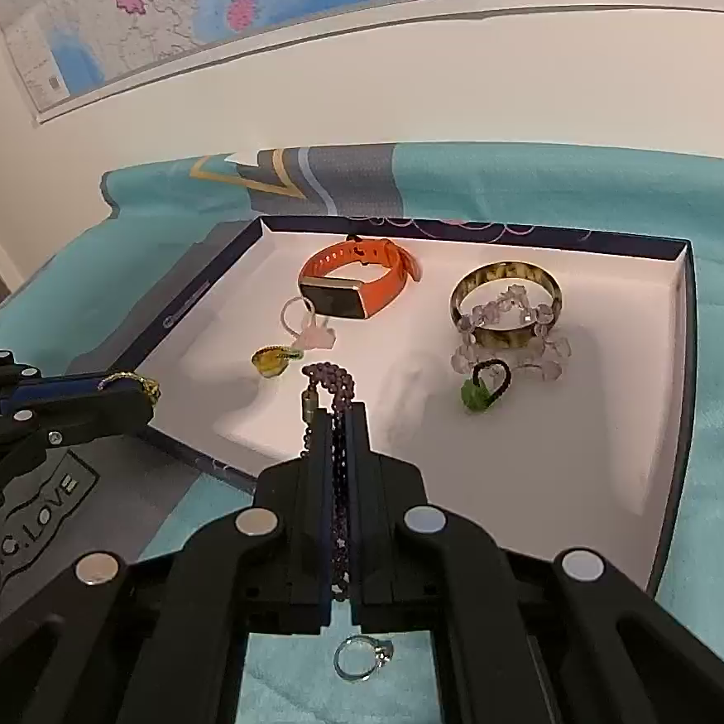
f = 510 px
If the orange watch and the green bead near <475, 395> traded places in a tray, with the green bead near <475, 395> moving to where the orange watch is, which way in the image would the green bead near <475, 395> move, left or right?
left
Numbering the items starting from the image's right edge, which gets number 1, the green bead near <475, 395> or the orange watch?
the green bead
